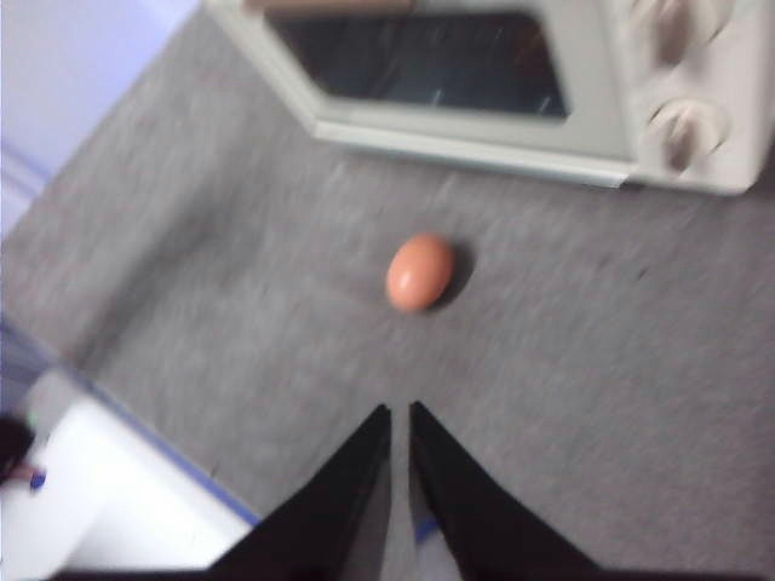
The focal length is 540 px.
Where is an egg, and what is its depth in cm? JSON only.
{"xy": [424, 263], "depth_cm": 37.8}
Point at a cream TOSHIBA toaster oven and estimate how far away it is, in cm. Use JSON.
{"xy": [593, 91], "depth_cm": 30.5}
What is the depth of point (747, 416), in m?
0.284
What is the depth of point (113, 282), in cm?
58.5
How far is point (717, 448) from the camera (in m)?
0.283
